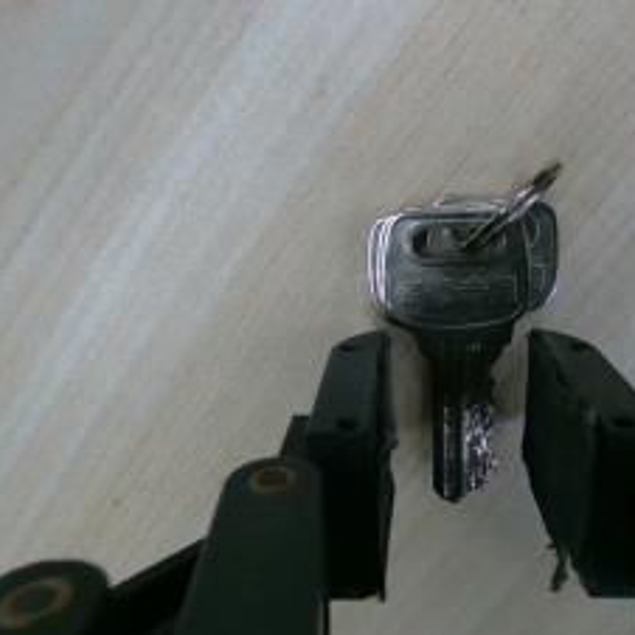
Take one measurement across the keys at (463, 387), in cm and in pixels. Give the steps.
Physical span ≈ 5.1 cm
Opposite edges: (463, 198), (463, 495)
Span in the image = 495 - 198 = 297 px
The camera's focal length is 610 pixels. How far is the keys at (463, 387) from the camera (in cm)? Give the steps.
Depth = focal length * physical span / span in the image = 610 * 5.1 / 297 = 10.5 cm
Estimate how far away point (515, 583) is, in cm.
12.7
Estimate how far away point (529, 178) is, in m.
0.11
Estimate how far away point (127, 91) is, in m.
0.10
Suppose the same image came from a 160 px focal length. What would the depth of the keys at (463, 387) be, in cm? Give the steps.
Depth = focal length * physical span / span in the image = 160 * 5.1 / 297 = 2.7 cm
